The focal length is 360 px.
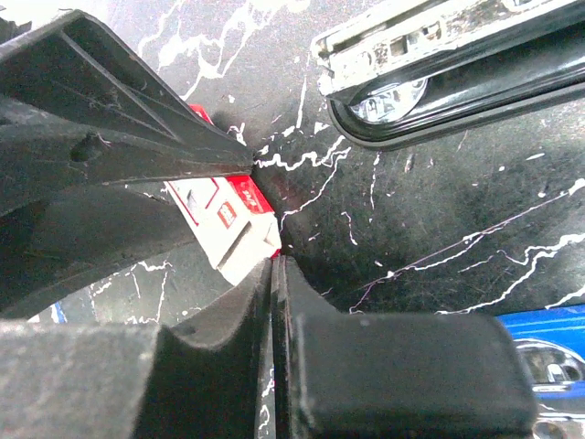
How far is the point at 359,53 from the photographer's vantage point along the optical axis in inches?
3.60

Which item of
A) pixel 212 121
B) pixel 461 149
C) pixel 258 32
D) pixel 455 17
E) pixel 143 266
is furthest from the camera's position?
pixel 143 266

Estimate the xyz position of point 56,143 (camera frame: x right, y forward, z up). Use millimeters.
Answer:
(-56, 84, 19)

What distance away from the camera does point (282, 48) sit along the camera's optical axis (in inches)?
5.77

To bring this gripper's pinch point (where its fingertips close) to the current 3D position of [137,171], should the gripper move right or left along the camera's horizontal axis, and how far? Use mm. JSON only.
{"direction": "left", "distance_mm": 40}

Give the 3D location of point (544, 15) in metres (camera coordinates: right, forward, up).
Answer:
(0.050, 0.071, 0.041)

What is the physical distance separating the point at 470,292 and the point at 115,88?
5.17 inches

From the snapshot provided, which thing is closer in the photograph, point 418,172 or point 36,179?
point 36,179

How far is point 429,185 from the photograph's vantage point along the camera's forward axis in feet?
0.38

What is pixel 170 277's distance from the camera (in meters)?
0.21

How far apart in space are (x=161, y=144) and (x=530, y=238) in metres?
0.12

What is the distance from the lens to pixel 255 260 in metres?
0.15

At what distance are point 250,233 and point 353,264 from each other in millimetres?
43

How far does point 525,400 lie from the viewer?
1.17 inches

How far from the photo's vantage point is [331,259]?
14.1 cm

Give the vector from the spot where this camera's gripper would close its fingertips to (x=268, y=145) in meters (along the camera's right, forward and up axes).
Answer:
(-0.003, 0.006, 0.050)

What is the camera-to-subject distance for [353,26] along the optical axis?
0.09m

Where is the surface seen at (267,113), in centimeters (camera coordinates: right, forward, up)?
(-1.1, 15.5, 4.7)

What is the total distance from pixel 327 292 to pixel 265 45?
0.11 m

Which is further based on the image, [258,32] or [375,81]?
[258,32]

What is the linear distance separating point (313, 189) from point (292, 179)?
1.2 centimetres

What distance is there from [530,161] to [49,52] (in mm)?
141

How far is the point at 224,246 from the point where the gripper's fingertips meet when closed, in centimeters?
2.4

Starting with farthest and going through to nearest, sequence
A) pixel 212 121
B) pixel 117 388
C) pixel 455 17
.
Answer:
1. pixel 212 121
2. pixel 455 17
3. pixel 117 388

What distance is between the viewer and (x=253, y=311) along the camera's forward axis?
0.10 meters

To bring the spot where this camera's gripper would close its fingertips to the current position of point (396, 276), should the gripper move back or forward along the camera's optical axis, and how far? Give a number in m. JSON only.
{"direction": "back", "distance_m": 0.025}

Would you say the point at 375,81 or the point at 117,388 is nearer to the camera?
the point at 117,388
